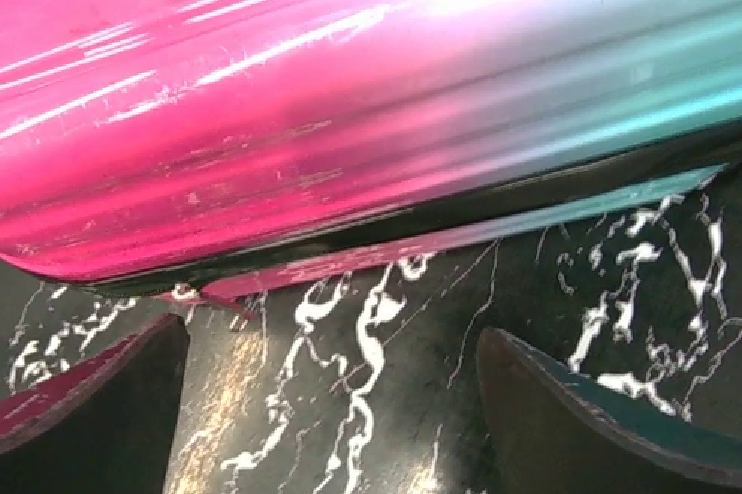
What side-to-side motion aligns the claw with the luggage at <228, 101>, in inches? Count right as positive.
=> -1.0
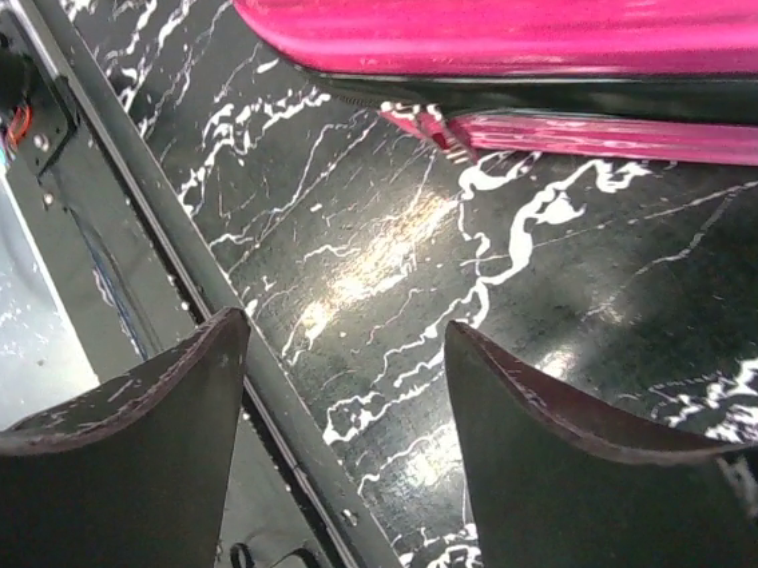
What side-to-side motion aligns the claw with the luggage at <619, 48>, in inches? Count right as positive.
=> 2.7
